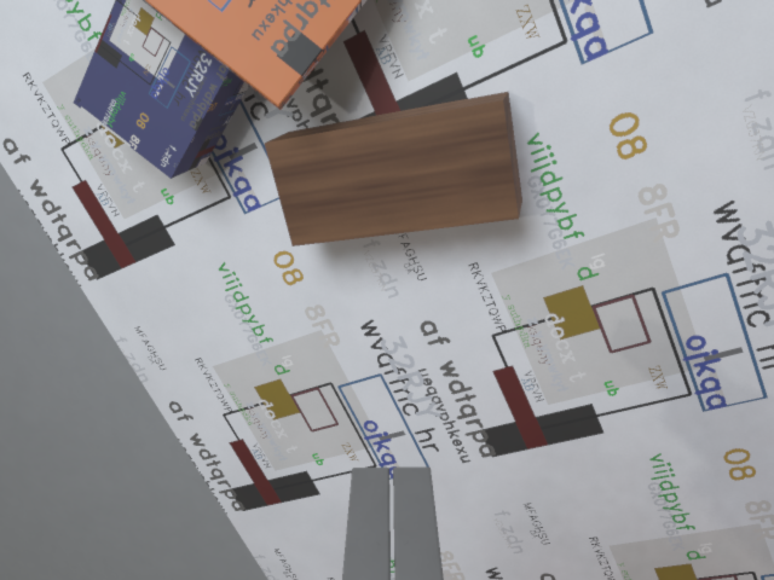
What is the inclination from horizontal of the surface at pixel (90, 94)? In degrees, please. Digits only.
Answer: 0
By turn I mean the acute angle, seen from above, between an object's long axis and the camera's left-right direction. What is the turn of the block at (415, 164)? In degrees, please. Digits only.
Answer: 12
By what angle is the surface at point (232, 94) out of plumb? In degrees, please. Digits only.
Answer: 0
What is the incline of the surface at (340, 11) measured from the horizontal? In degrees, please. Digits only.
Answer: 27
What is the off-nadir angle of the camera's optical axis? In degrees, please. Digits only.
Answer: 28
